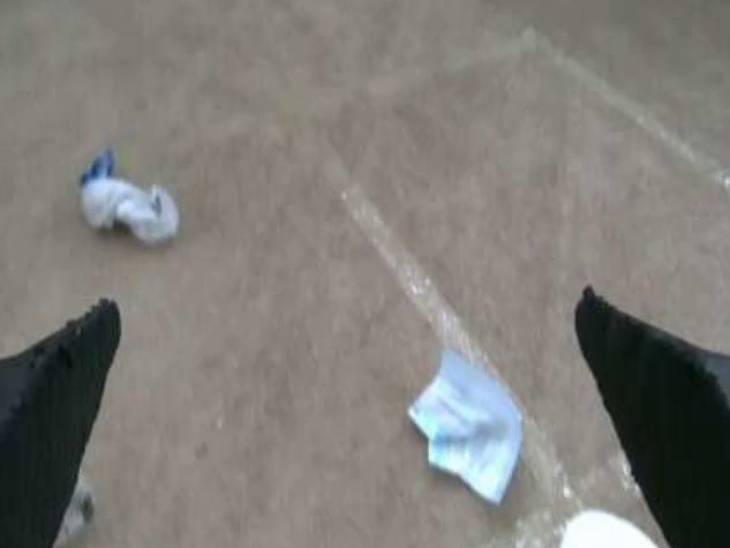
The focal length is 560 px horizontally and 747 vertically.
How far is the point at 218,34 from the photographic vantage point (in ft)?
3.804

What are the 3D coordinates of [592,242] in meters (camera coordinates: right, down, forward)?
(0.328, -0.032, 0.861)

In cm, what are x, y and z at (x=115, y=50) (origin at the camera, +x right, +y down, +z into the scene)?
(-48.8, -32.8, 107.6)

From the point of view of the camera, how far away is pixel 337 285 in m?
0.746

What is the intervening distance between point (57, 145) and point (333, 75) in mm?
506

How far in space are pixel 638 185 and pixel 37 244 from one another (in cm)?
92.1

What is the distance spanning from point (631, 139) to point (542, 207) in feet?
0.887

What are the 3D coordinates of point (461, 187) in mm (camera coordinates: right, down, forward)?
(149, -100, 913)

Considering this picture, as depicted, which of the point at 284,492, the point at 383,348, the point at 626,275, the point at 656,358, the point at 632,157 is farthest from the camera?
the point at 632,157

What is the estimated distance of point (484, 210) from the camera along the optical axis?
881 mm

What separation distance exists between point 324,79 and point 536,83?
1.368ft

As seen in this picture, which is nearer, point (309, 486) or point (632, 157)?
point (309, 486)

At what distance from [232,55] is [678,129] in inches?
32.92

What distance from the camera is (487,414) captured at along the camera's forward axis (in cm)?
60.8

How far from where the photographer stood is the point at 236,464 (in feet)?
1.849

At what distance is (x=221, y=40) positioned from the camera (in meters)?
1.146

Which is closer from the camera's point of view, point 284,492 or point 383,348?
point 284,492

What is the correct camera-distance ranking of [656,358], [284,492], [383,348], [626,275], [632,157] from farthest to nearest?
[632,157] → [626,275] → [383,348] → [284,492] → [656,358]

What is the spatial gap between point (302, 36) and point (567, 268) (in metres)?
0.663

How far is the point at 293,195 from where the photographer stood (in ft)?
2.805

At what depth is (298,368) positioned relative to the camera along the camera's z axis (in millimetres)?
650

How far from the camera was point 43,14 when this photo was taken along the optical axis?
3.741 ft

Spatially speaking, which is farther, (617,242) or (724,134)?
(724,134)
